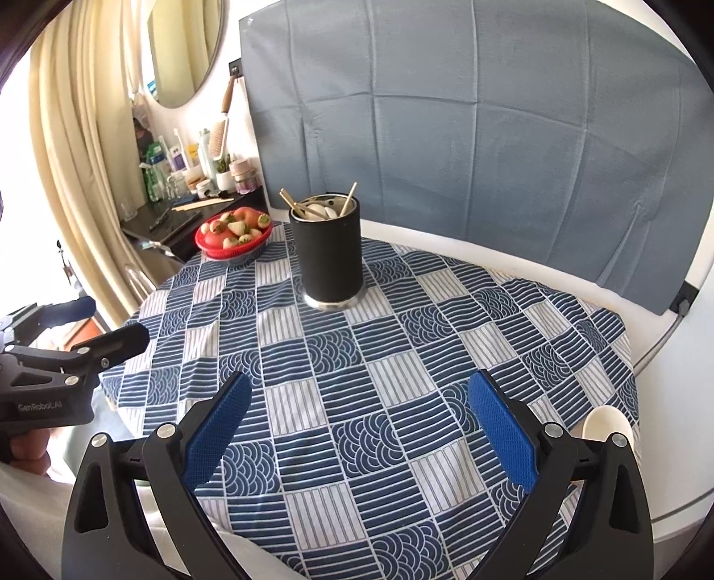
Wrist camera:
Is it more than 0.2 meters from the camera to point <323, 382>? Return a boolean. true
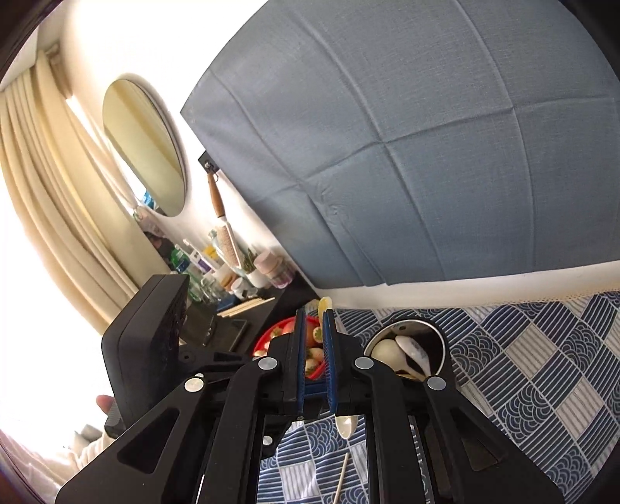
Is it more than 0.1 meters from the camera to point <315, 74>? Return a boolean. true
